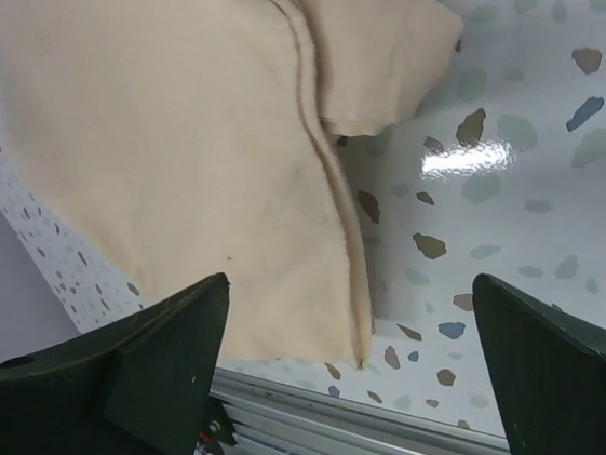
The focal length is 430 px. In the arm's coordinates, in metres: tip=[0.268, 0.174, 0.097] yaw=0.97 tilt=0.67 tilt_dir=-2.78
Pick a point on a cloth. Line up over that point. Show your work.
Cloth: at (162, 124)
Where the gripper would land: (447, 196)
Offset right in the picture ~ -0.132 m
Offset up in the picture ~ 0.032 m
Picture right, in the arm's axes = (cos(yaw), sin(yaw)) = (cos(0.97), sin(0.97)) = (0.565, 0.825)
Picture up, in the arm's axes = (-sin(yaw), cos(yaw)) = (-0.825, 0.565)
Move = offset right * picture right + offset up * picture up = -0.132 * (0.565, 0.825) + 0.032 * (-0.825, 0.565) = (-0.101, -0.091) m
Target = tip + move = (0.268, 0.174) + (-0.101, -0.091) = (0.167, 0.083) m
Distance to move = sqrt((-0.101)**2 + (-0.091)**2) = 0.136 m
Lined up before moving (within 0.02 m)? 0.136 >= 0.02, so no
